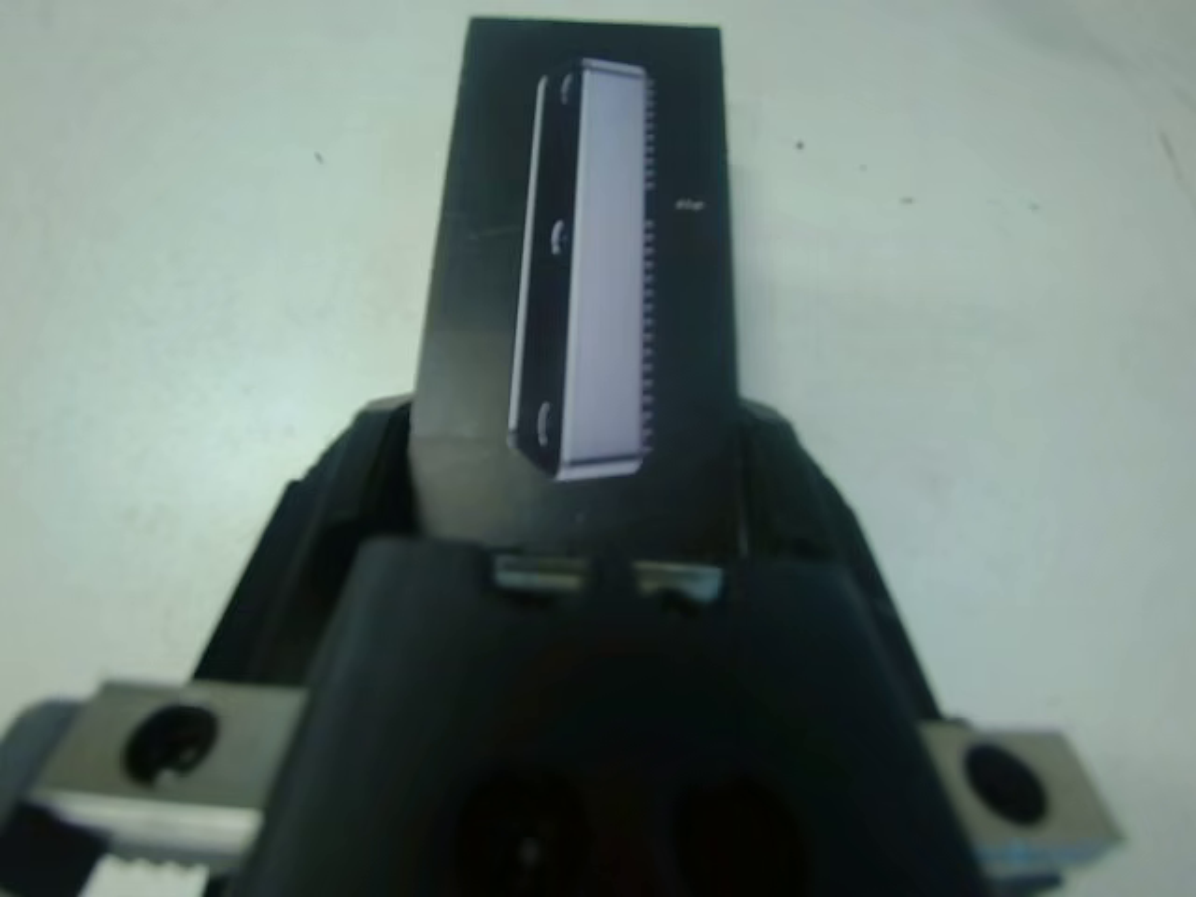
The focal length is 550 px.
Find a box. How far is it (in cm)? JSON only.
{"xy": [574, 412], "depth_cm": 9.3}
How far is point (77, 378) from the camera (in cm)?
11.6
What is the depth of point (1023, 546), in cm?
11.6
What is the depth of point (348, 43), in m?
0.149
